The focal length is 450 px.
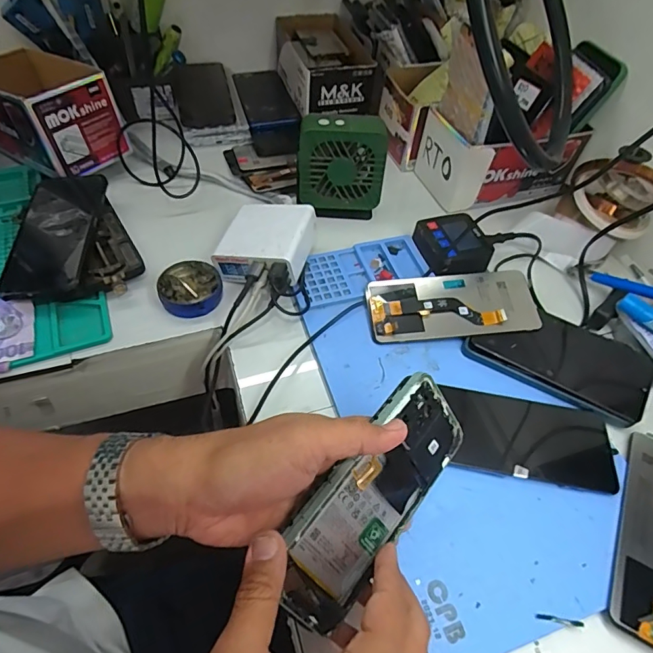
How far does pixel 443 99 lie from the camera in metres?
0.537

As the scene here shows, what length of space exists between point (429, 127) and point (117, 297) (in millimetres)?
417

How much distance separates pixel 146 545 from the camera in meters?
0.264

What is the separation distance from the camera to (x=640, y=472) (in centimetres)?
38.2

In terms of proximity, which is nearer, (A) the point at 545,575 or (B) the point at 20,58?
(A) the point at 545,575

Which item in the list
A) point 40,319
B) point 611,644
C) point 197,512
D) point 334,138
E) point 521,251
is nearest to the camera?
point 197,512

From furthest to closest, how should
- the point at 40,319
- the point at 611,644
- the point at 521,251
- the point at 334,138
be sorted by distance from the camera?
the point at 521,251, the point at 334,138, the point at 40,319, the point at 611,644

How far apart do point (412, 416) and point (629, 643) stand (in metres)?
0.219

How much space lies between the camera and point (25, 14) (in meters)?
0.550

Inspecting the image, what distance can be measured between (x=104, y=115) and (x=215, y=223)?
0.167 metres

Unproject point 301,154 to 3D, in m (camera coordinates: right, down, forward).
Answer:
(-0.027, -0.186, 0.490)

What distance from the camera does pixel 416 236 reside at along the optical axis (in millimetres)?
507

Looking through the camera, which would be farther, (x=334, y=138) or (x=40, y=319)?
(x=334, y=138)

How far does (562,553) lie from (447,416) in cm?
14.0

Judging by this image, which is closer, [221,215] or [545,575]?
[545,575]

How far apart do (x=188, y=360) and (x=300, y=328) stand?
0.121m

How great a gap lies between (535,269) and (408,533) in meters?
0.347

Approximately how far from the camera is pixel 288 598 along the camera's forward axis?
10.18 inches

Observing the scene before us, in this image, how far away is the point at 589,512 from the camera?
36.1 centimetres

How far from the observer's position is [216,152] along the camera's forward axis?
62.3 centimetres

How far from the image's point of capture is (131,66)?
58.1cm

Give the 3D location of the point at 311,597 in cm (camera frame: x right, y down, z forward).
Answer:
(-0.9, 16.1, 27.1)

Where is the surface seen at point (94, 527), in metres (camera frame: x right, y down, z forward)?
(-0.127, 0.110, 0.248)
